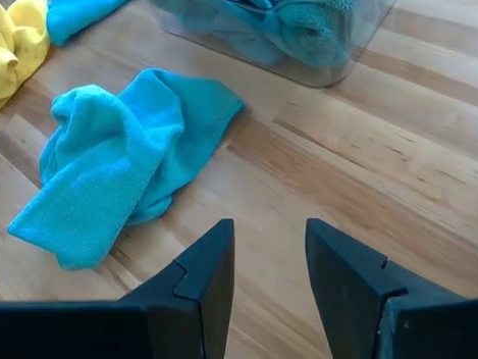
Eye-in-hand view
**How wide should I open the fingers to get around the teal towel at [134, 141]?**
18.6 cm.

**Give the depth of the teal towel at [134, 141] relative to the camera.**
26.0 cm.

